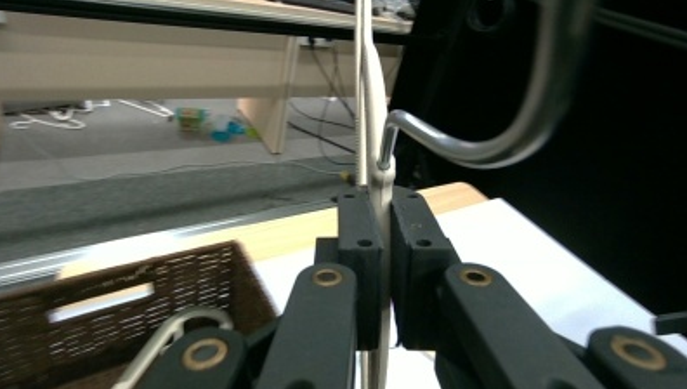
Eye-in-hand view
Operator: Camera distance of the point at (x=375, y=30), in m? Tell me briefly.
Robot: Approximately 1.34 meters.
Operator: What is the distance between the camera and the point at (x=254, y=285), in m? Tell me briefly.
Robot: 0.36 meters.
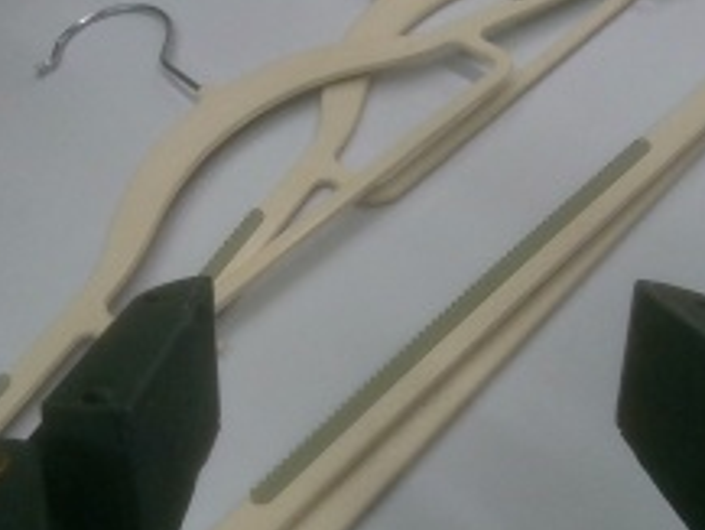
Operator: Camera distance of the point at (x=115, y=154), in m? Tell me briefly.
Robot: Approximately 0.24 meters.
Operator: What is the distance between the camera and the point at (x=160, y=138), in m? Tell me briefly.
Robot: 0.24 meters.
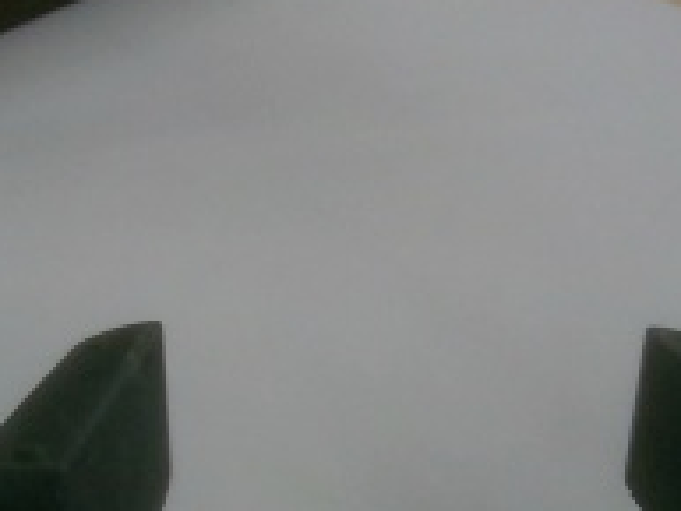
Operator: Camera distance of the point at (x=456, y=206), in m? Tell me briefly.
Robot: Approximately 0.31 meters.
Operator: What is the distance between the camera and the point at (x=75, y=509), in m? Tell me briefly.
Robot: 0.07 meters.
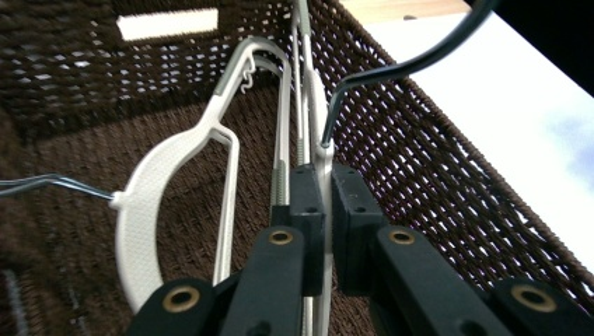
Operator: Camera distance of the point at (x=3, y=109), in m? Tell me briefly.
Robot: Approximately 0.21 meters.
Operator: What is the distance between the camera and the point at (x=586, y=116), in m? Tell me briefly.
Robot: 0.56 meters.
